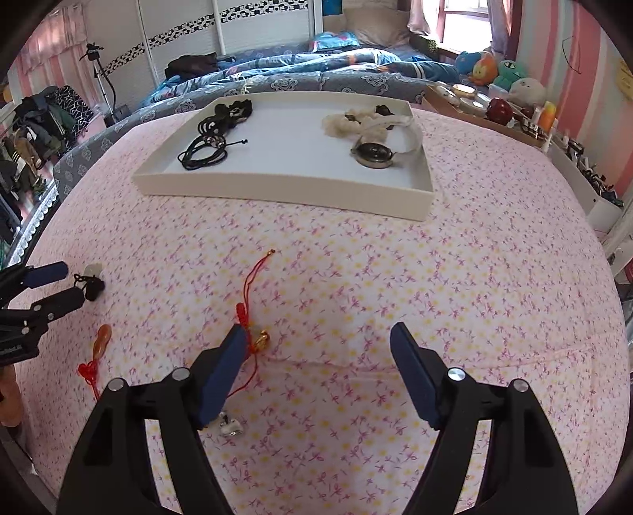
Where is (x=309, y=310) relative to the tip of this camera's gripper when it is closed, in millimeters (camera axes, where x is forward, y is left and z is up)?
(31, 7, 3)

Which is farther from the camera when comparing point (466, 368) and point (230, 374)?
point (466, 368)

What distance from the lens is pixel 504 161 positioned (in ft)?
0.89

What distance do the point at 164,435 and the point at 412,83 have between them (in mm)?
850

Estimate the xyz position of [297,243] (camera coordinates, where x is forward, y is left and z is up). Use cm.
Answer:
(19.1, 1.6, 1.3)

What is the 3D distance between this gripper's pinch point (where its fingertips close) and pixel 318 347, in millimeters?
24

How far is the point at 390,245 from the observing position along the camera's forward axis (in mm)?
188

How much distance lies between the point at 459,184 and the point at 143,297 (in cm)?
33.7

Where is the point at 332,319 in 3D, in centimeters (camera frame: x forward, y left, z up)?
(15.5, -1.0, -3.9)

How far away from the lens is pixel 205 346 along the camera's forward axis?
0.14m

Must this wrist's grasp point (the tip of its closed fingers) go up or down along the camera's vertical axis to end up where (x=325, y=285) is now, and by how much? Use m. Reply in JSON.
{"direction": "up", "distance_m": 0.019}

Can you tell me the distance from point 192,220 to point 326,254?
13.5cm

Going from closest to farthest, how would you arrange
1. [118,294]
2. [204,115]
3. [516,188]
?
[118,294] → [516,188] → [204,115]

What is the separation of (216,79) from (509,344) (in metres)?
1.76

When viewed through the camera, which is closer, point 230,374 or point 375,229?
point 230,374

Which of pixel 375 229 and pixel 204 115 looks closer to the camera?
pixel 375 229

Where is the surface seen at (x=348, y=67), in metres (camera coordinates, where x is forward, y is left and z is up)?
(0.959, -0.162, 0.996)

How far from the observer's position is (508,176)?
9.80 inches

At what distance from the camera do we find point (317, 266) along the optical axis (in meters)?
0.18

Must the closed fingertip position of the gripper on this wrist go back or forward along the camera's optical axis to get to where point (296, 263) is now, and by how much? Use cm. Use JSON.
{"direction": "forward", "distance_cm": 5.1}

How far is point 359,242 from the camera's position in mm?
189

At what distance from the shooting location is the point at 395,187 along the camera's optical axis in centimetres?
17.7

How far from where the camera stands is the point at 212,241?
0.642 feet

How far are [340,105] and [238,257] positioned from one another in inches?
11.76

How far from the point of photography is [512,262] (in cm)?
17.3

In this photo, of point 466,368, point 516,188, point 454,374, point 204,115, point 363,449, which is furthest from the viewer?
point 204,115

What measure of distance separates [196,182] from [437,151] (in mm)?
295
